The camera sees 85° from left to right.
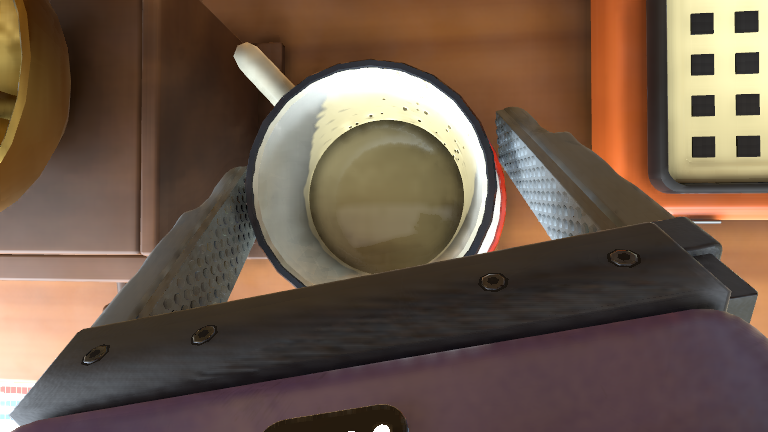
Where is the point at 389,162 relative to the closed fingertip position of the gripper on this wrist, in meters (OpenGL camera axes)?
(0.007, 0.006, -0.041)

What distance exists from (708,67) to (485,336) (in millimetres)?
220

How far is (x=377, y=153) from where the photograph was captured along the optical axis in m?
0.226

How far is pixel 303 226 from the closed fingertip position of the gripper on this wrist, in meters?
0.051

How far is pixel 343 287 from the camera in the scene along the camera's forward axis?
0.076m

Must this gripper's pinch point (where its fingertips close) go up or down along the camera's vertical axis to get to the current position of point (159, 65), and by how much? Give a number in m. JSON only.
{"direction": "up", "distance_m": 0.038}

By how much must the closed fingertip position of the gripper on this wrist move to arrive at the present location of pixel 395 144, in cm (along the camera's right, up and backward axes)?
(1.0, 1.5, -4.1)

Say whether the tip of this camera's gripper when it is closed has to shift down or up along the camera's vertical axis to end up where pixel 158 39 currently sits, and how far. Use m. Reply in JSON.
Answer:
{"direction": "up", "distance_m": 0.048}

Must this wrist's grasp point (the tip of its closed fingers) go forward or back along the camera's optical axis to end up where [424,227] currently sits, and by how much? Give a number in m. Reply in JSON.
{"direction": "forward", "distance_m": 0.038}

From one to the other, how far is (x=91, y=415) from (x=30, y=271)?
0.199 metres

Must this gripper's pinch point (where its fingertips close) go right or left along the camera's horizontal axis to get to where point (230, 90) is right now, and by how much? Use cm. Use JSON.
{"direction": "left", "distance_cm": 8.0}

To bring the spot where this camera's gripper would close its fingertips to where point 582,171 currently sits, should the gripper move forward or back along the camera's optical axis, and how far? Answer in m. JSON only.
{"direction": "back", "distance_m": 0.071}

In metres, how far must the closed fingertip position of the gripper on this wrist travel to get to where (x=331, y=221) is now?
0.056

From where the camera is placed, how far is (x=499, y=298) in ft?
0.214

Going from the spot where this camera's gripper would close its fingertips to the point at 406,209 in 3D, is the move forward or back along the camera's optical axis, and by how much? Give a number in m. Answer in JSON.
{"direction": "forward", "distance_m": 0.040}

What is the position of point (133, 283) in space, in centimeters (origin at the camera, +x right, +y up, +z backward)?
(-6.9, -1.9, -11.6)

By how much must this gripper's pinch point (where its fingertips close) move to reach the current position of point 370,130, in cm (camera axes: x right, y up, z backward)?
(-0.3, 2.3, -4.2)

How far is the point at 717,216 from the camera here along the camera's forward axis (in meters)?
0.211

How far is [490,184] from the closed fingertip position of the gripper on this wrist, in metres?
0.056

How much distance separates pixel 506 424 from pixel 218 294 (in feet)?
0.361
